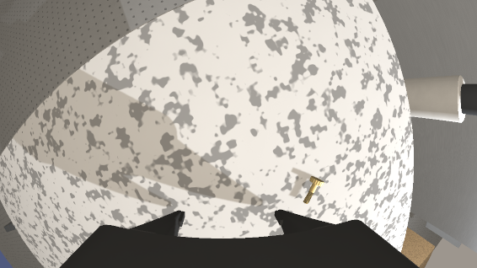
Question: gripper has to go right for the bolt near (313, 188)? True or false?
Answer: true

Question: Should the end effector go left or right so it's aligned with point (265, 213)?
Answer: right

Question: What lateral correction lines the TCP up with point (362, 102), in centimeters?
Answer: right: 11.7 cm

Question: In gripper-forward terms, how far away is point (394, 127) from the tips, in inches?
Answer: 0.3 in

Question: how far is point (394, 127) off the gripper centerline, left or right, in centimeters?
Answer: right: 17.4 cm

